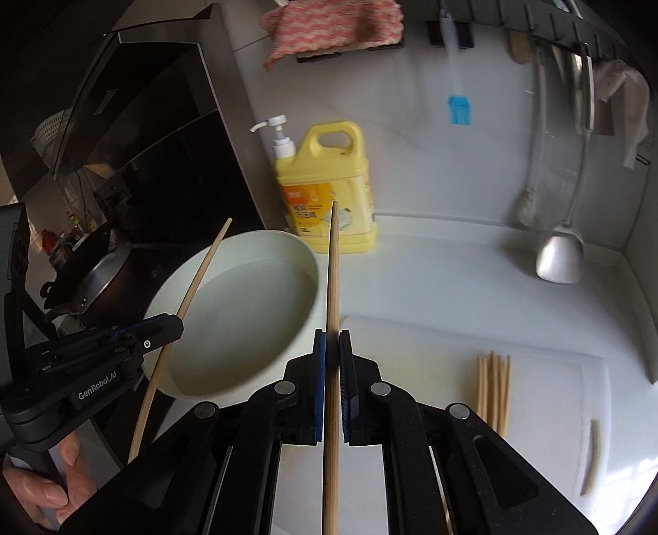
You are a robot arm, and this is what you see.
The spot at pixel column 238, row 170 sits 37.7 centimeters from the camera.
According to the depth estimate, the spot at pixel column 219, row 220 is 48.3 centimeters from the camera.
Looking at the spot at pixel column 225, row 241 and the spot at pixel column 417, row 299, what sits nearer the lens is the spot at pixel column 417, row 299.
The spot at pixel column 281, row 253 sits 40.6 centimeters from the camera.
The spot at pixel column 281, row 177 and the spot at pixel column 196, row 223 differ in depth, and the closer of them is the spot at pixel column 281, row 177.
